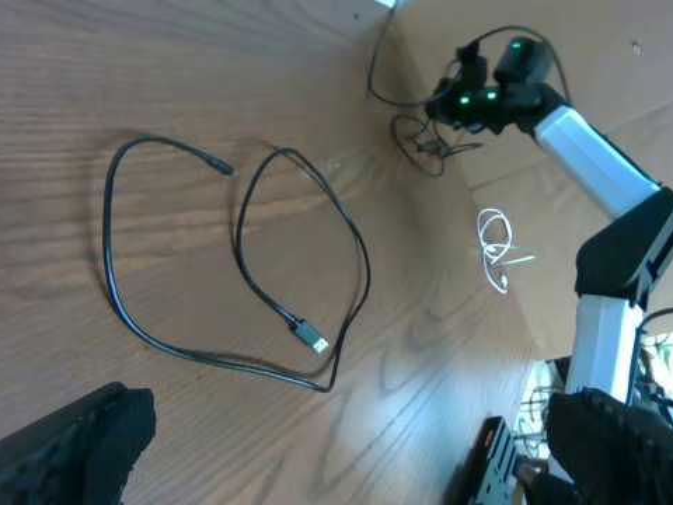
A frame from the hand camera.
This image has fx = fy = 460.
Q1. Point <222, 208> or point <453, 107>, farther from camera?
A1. point <453, 107>

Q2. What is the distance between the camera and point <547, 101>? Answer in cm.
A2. 57.6 cm

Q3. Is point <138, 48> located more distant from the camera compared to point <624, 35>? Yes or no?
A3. no

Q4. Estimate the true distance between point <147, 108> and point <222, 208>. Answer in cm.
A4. 10.0 cm

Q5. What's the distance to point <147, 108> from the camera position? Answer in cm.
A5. 37.9 cm

